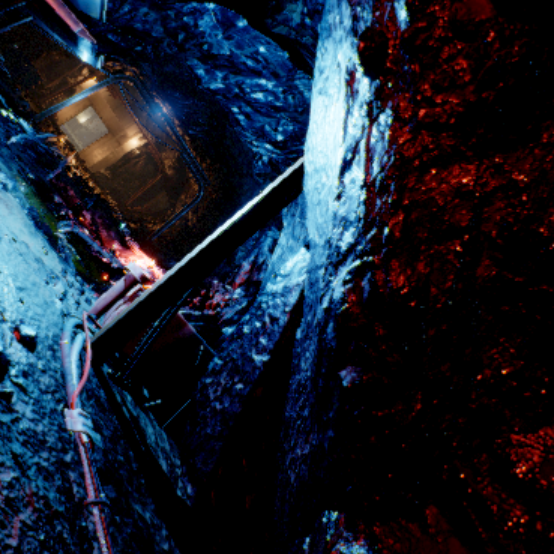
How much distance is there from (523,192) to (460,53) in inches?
22.9

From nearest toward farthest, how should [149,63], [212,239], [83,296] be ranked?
[212,239] → [83,296] → [149,63]

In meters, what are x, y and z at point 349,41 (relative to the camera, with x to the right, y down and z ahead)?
(0.37, -1.20, 2.38)

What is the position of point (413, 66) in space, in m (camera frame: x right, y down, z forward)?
(0.57, -0.89, 2.01)

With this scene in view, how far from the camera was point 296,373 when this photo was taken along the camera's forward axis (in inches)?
127

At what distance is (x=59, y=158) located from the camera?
13168 mm

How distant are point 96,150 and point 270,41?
21.4 metres

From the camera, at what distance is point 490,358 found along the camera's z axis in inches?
78.1

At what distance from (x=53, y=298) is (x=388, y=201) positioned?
2.98m

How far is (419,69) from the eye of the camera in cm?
199

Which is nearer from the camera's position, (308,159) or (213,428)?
(308,159)

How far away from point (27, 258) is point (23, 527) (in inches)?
101

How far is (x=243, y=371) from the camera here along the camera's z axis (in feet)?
13.4

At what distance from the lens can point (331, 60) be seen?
9.93ft

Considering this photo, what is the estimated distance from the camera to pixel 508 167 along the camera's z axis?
185cm

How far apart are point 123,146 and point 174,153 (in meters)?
6.21

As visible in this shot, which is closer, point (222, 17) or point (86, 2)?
point (86, 2)

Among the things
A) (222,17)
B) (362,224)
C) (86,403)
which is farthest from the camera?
(222,17)

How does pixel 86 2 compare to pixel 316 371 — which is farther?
pixel 86 2

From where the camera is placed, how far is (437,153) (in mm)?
1988

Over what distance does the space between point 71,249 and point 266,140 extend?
3.69 meters

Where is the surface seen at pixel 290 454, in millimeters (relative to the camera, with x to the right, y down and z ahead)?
(49, 949, 2878)

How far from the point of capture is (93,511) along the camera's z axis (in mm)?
2435
